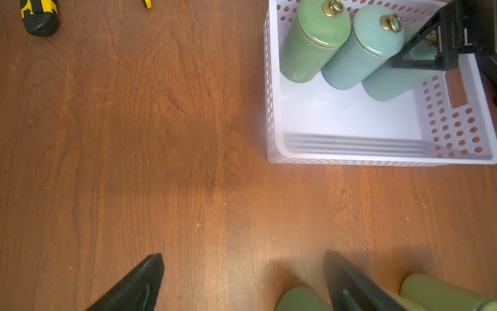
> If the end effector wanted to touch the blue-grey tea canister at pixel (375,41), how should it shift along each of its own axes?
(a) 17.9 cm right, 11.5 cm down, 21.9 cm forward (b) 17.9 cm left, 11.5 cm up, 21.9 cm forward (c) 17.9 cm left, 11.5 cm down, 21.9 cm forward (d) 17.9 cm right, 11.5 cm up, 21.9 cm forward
d
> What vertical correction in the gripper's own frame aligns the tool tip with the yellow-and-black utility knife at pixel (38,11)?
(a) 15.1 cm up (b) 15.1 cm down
a
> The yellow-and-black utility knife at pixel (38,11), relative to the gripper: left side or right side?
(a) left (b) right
a
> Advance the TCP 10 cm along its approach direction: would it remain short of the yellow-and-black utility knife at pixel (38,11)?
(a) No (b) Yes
b
